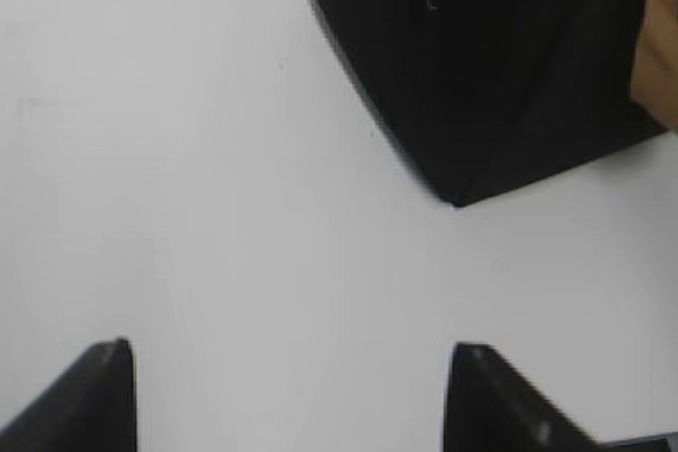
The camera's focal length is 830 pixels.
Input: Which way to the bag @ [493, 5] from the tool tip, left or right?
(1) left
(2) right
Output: (2) right
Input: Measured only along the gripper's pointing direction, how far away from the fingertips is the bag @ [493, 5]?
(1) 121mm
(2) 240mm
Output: (2) 240mm
